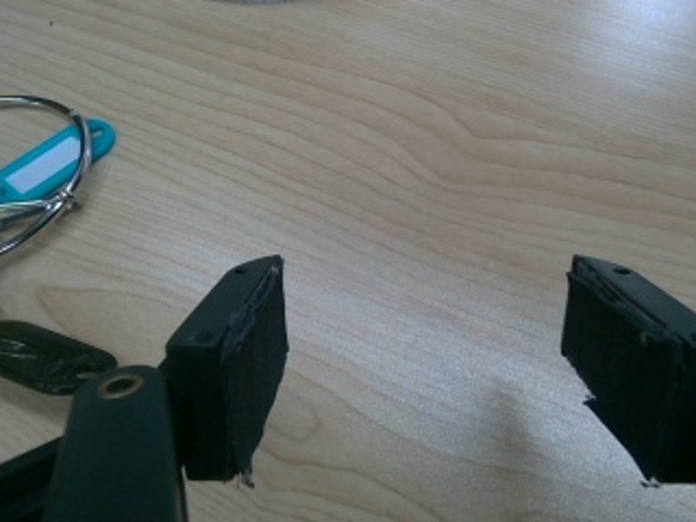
Which one's further back, the point at (418, 494) or the point at (96, 64)?
(A) the point at (418, 494)
(B) the point at (96, 64)
B

Which one's further back, the point at (412, 414) or the point at (631, 403)?
(A) the point at (412, 414)
(B) the point at (631, 403)
A

Which one's further back, the point at (320, 464) or the point at (116, 192)?
(A) the point at (116, 192)
(B) the point at (320, 464)
A

Between the point at (116, 192) and the point at (412, 414), what's the distance?
(A) 26.8 cm
(B) 54.9 cm
(C) 6.4 cm
(D) 13.1 cm
D

Could you estimate how far the point at (446, 307) is from the camera?
(A) 8.9 cm
(B) 14.3 cm
(C) 5.5 cm
(D) 22.9 cm
B

